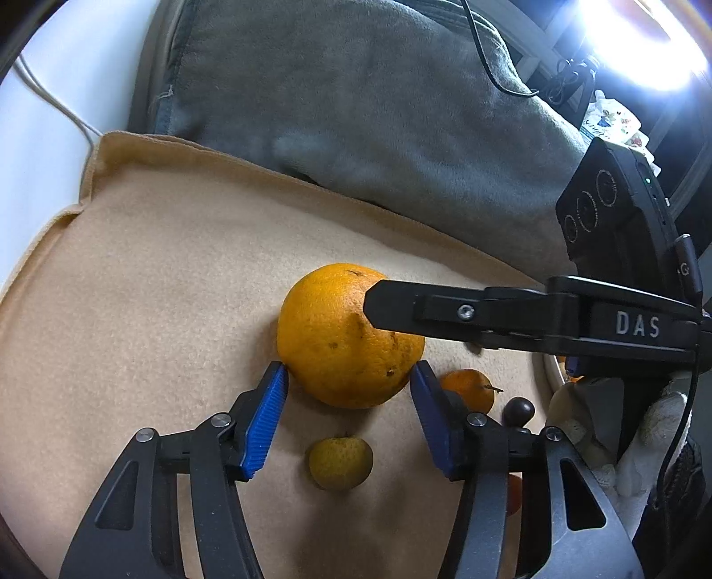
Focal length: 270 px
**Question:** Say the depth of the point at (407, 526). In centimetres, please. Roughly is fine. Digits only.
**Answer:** 10

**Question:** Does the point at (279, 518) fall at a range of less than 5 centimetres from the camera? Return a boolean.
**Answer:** False

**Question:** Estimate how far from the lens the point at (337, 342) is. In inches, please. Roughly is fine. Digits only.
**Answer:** 4

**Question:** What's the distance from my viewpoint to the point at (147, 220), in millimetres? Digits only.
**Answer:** 140

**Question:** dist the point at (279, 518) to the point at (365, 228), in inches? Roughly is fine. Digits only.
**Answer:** 8

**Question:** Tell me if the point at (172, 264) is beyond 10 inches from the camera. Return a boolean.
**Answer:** False

